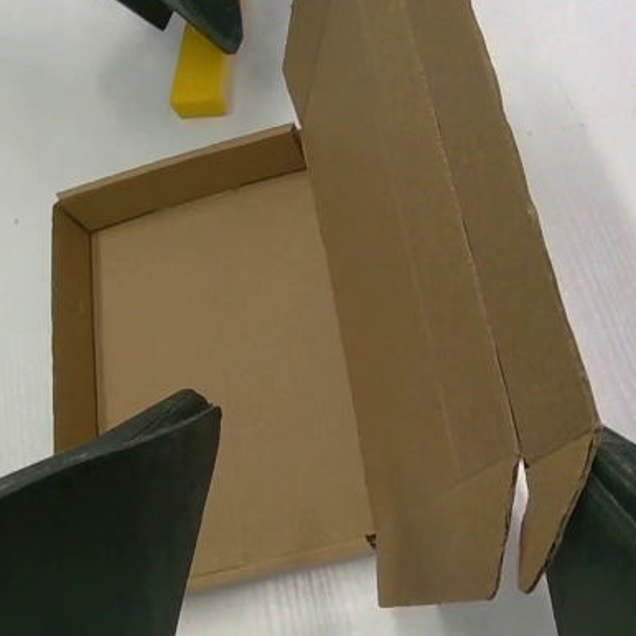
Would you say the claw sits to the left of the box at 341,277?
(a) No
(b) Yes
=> a
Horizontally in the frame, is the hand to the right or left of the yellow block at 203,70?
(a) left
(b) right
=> b
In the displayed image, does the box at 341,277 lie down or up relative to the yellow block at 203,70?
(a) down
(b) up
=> a
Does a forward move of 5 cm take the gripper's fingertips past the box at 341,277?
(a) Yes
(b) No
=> b
